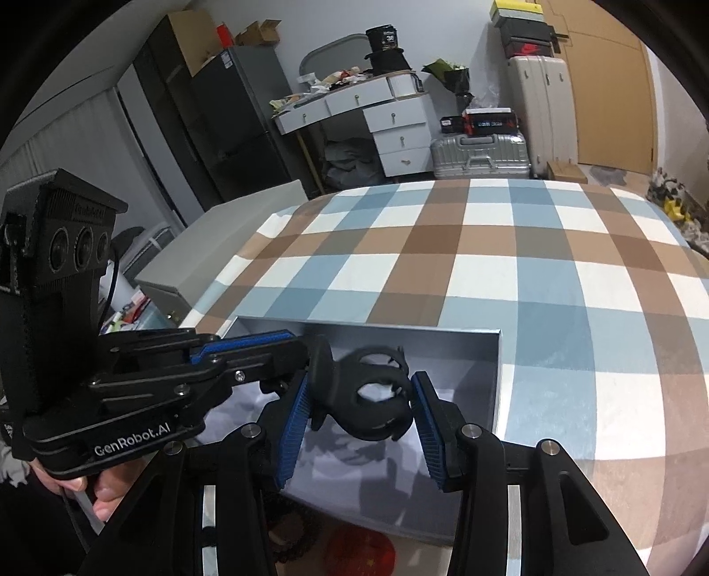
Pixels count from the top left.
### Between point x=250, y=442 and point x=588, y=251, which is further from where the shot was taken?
point x=588, y=251

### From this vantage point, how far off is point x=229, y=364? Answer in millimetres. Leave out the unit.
108

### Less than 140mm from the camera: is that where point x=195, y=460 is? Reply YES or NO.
YES

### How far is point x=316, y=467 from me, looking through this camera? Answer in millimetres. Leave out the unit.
156

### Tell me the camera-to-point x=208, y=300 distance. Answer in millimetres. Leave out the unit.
370

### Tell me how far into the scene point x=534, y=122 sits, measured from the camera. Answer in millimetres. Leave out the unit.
916

